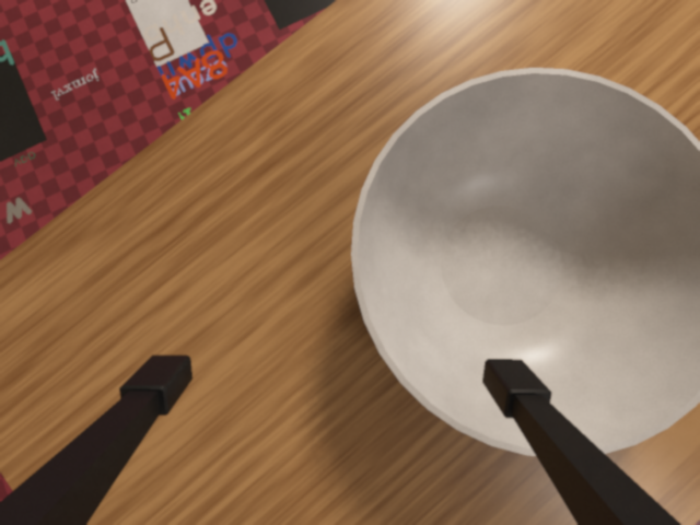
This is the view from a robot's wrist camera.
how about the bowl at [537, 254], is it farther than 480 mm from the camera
no
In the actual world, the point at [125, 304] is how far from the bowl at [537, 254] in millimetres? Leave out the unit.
262
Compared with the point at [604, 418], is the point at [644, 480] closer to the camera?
no
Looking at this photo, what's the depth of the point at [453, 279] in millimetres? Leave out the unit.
228
